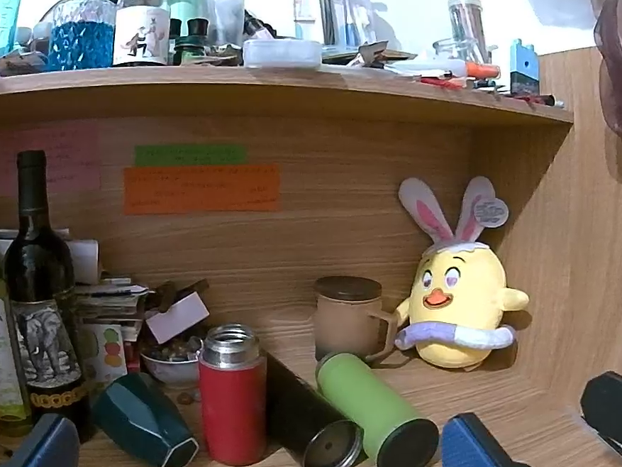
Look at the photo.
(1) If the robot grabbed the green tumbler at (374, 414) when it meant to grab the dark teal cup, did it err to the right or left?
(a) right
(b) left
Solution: a
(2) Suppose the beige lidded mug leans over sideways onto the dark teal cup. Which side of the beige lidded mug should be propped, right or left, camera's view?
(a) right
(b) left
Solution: b
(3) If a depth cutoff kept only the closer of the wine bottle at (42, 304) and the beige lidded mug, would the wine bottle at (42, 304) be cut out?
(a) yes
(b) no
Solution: b
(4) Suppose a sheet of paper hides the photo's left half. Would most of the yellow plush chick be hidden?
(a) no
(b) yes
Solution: a
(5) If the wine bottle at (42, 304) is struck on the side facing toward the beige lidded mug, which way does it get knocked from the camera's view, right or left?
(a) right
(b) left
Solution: b
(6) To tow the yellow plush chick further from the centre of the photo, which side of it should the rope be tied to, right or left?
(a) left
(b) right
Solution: b
